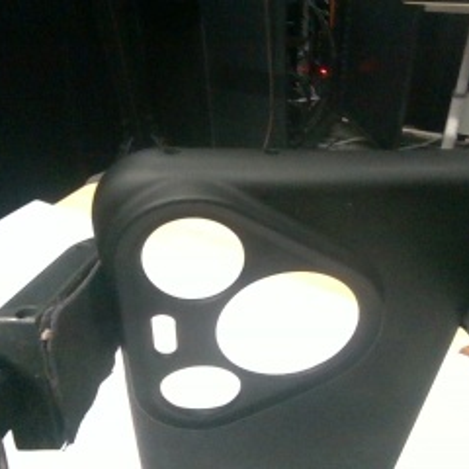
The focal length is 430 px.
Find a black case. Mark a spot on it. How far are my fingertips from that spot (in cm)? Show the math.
Where the fingertips would meet: at (284, 258), depth ≈ 11.2 cm
Black case: at (380, 219), depth ≈ 7.6 cm
Ahead = object depth − fingertip depth = 7.6 − 11.2 = -3.6 cm
Right of the fingertips ≈ 1.4 cm
Down from the fingertips ≈ -0.9 cm
Distance = √(ahead² + right² + down²) = √((-3.6)² + 1.4² + (-0.9)²) = 4.0 cm
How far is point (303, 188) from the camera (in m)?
0.073
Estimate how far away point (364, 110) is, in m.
1.782
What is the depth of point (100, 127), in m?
1.439
